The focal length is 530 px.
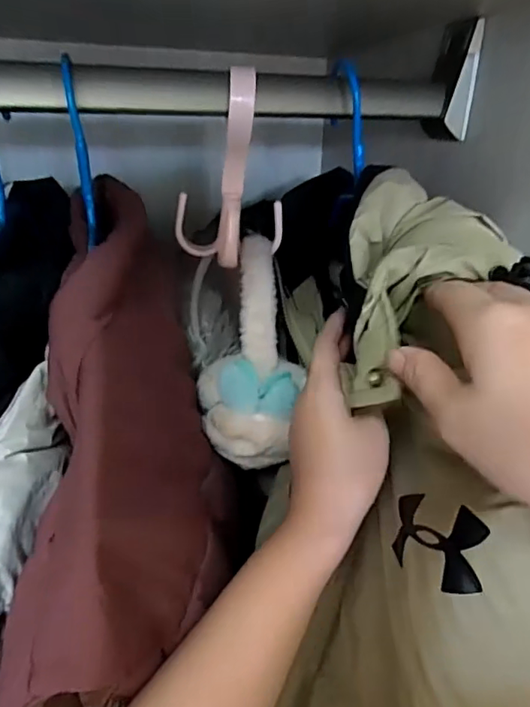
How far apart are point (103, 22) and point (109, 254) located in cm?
49.7

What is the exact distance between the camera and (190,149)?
1.910 feet

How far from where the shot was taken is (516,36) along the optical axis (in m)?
0.350

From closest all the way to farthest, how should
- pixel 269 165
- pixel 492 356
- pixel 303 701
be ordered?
pixel 492 356 → pixel 303 701 → pixel 269 165

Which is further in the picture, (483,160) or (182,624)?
(483,160)

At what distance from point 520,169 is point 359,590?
29.8cm

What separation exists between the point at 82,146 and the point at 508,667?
355mm

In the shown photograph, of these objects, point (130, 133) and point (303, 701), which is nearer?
point (303, 701)

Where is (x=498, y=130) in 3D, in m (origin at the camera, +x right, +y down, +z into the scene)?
(0.166, -0.158, 0.377)

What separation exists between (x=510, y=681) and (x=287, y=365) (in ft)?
0.764

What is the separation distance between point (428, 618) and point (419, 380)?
122 mm

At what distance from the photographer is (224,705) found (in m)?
0.258

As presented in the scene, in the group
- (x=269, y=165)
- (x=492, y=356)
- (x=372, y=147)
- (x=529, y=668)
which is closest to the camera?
(x=492, y=356)

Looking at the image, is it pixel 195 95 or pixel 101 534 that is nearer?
pixel 101 534

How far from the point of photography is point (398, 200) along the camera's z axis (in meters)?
0.326

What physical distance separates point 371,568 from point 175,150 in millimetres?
463

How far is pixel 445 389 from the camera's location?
219 mm

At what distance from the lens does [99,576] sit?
0.682 ft

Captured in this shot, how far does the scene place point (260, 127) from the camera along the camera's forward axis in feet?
1.888

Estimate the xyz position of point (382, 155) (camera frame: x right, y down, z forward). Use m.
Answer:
(0.108, -0.182, 0.486)

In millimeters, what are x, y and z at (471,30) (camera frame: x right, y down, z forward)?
(148, -232, 381)

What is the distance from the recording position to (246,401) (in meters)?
0.388

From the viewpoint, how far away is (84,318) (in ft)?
0.911
